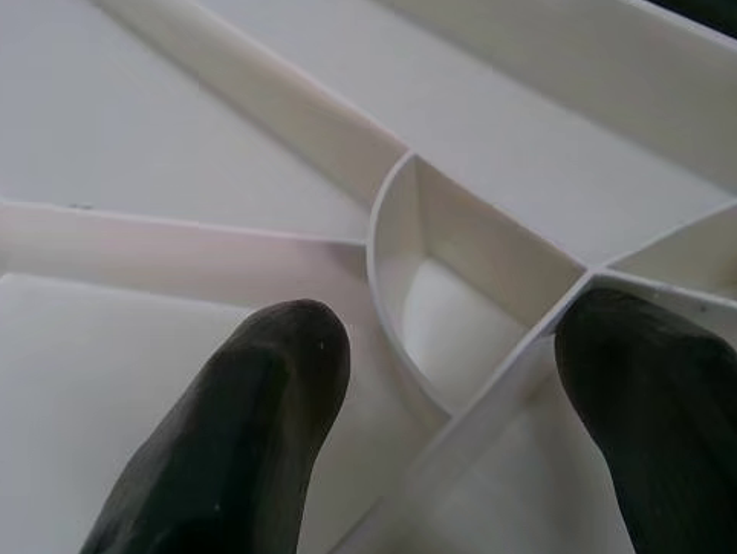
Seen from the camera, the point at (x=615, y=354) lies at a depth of 8.1 centimeters.
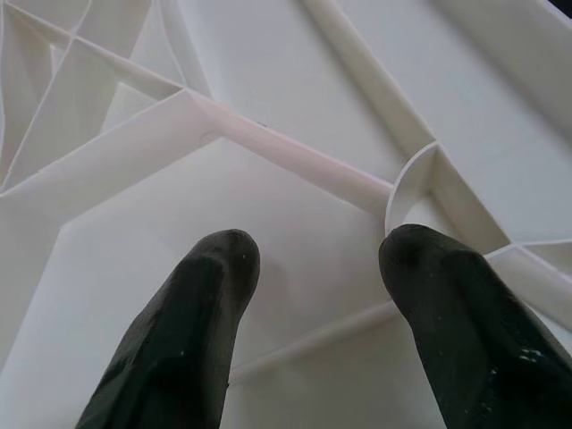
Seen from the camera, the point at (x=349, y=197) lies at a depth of 13.1 centimeters.
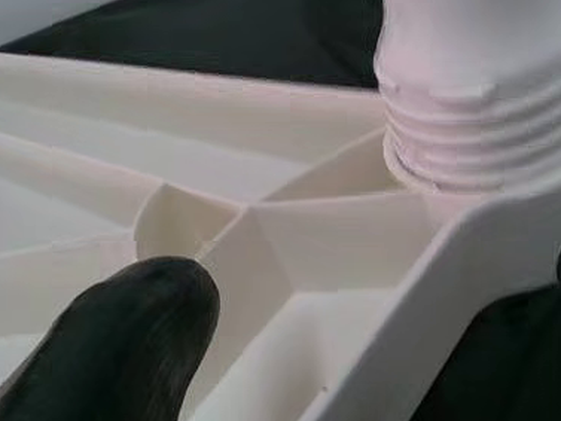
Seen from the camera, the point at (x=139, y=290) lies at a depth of 8.3 centimeters.
